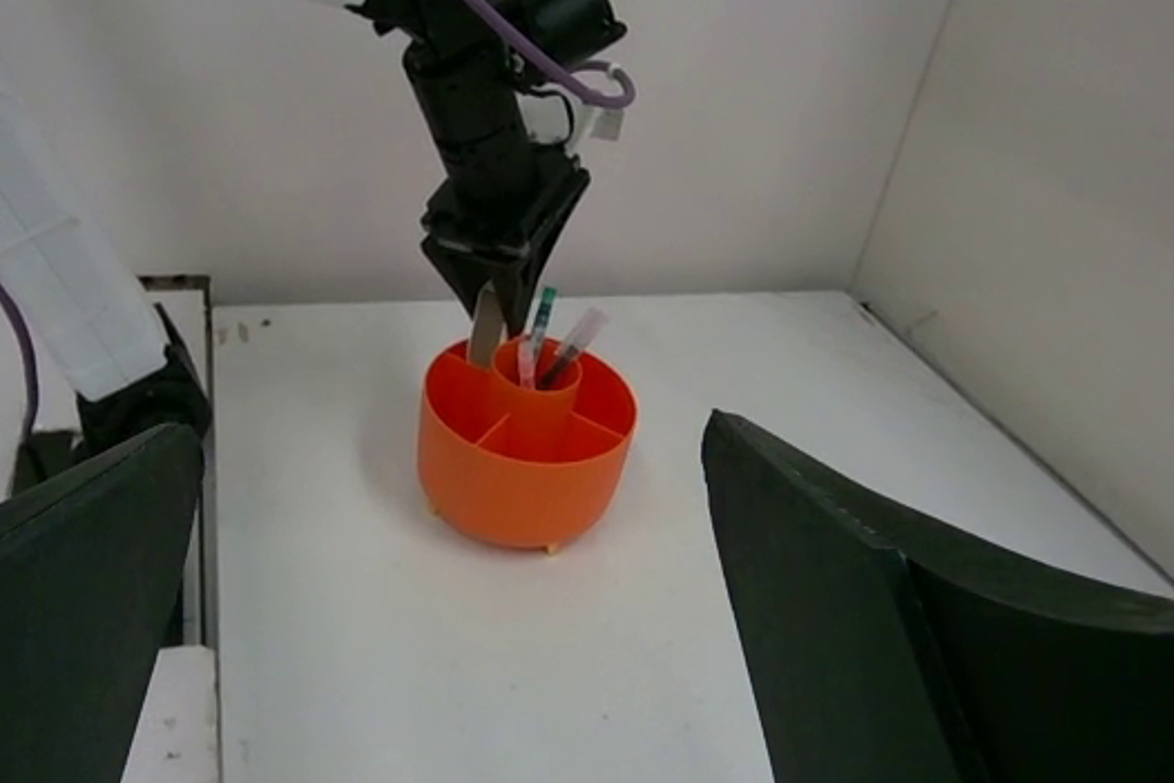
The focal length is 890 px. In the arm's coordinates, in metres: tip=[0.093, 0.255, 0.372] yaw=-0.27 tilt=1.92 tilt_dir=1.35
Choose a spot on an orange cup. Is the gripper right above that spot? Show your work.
Orange cup: at (518, 465)
Going straight down, the gripper lands: below the image
Error right in the image: about 0.064 m
Error up in the image: about 0.317 m
Image right, in the arm's axes = (cos(yaw), sin(yaw)) = (cos(-0.27), sin(-0.27)) = (0.964, -0.267)
Image up, in the arm's axes = (-sin(yaw), cos(yaw)) = (0.267, 0.964)
Move = error right * image right + error up * image up = 0.064 * (0.964, -0.267) + 0.317 * (0.267, 0.964) = (0.146, 0.288) m
Goal = tip + move = (0.093, 0.255) + (0.146, 0.288) = (0.239, 0.543) m
Distance to move = sqrt(0.146^2 + 0.288^2) = 0.323 m
Lined up (within 0.02 m)? 0.323 >= 0.02, so no
